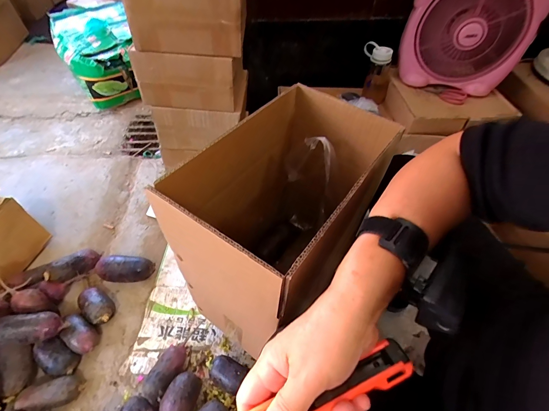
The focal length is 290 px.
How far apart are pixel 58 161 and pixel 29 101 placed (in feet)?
1.788

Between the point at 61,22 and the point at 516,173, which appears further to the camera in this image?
the point at 61,22

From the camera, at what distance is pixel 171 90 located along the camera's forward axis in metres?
0.782

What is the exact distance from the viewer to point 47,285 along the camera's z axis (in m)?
0.737

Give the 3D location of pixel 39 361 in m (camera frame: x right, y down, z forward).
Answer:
(-0.516, 0.343, 0.644)

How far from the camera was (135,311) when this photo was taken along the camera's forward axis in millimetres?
771

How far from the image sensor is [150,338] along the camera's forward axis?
717 millimetres

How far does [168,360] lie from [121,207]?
55.9cm

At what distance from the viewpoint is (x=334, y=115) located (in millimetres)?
484

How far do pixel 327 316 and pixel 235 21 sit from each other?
0.685 meters

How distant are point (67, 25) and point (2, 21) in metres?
0.635

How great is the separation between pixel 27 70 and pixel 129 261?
1430 mm

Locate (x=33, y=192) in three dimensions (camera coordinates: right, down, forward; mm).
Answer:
(-835, -46, 1015)

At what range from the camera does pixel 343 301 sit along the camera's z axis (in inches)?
8.54

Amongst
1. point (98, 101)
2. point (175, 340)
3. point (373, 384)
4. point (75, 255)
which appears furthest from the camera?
point (98, 101)

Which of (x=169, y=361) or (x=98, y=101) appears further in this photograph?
(x=98, y=101)

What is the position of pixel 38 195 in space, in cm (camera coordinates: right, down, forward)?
(-81.2, -3.5, 100.6)

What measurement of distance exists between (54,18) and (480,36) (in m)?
1.755

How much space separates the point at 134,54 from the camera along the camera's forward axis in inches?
28.08

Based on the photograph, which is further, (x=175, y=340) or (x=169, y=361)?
(x=175, y=340)

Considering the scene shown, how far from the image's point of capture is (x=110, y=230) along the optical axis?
36.55 inches

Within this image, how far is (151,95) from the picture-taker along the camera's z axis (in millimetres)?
787

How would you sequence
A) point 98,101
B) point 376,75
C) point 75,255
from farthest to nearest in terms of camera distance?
point 98,101, point 376,75, point 75,255
